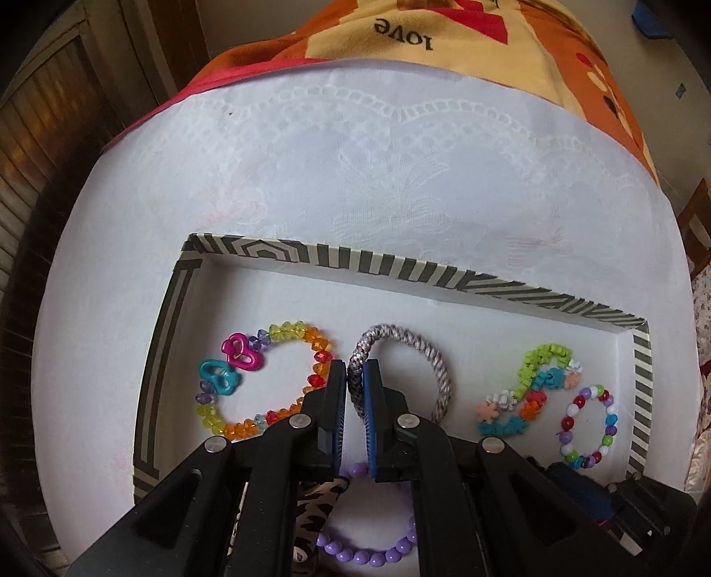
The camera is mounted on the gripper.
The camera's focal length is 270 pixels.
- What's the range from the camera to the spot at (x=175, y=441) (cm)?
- roughly 11.1 cm
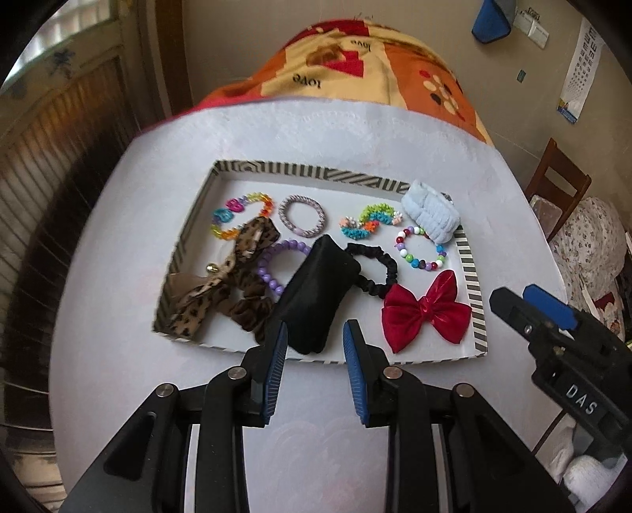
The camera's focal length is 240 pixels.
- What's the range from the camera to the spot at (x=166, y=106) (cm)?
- roughly 48.0 cm
